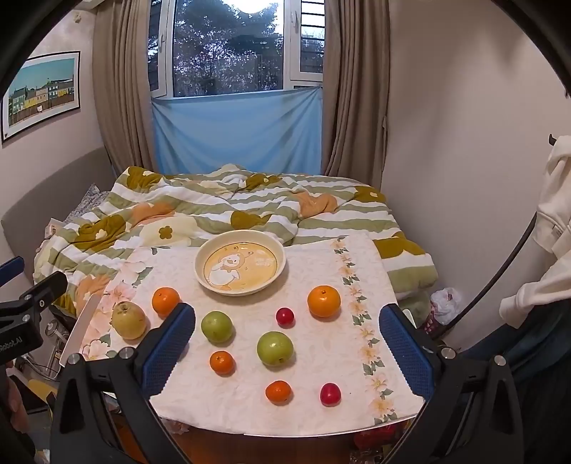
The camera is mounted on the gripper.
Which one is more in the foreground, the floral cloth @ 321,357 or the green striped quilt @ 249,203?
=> the floral cloth
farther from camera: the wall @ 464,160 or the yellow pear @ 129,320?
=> the wall
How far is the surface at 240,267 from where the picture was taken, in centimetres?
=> 47.7 cm
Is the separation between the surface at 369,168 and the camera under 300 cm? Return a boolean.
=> true
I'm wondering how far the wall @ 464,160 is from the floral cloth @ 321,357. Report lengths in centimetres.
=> 87.2 cm
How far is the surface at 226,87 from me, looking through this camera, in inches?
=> 50.0 in
